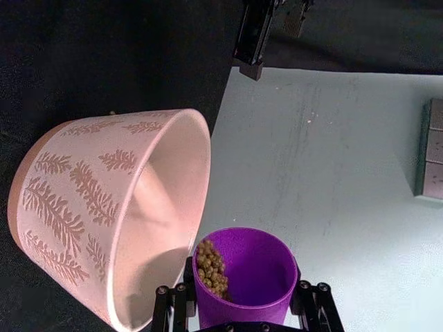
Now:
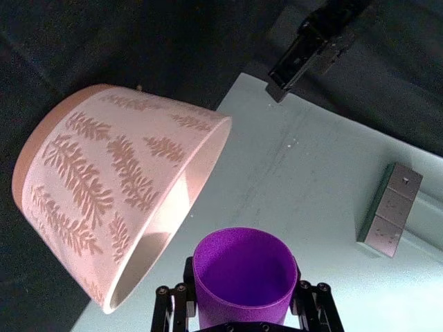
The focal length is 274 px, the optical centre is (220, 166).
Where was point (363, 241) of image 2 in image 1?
[421, 193]
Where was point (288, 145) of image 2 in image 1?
[309, 120]
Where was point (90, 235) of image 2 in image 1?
[75, 263]
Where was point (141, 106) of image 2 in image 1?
[97, 128]
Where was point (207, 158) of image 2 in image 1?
[197, 157]
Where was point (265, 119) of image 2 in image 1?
[276, 103]
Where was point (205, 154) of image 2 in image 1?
[194, 154]
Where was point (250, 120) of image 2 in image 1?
[262, 108]
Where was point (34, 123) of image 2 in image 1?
[11, 175]
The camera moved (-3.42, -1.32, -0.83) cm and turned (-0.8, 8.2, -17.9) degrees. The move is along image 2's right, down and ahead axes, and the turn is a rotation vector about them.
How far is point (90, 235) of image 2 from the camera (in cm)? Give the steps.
Match in image 1: (75, 263)
Lens distortion: small
With the camera's turn undone = (75, 263) rotated by (0.8, -8.2, 17.9) degrees = (-4, 208)
Disparity in x = -4 - 90 = -94 px
Pixels from centre = -4 - 220 = -224 px
Depth = (focal length * move right - pixels from centre * move ahead) / disparity = (274 * (-3.42) - (-224) * (-0.83)) / (-94) = (-937.08 - 185.92) / (-94) = -1123 / (-94) = 11.9 cm
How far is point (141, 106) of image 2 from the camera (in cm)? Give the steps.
Match in image 1: (97, 128)
Lens distortion: small
With the camera's turn undone = (97, 128) rotated by (0.8, -8.2, 17.9) degrees = (67, 76)
Disparity in x = 67 - 141 = -74 px
Pixels from centre = 67 - 220 = -153 px
Depth = (focal length * move right - pixels from centre * move ahead) / disparity = (274 * (-3.42) - (-153) * (-0.83)) / (-74) = (-937.08 - 126.99) / (-74) = -1064.07 / (-74) = 14.4 cm
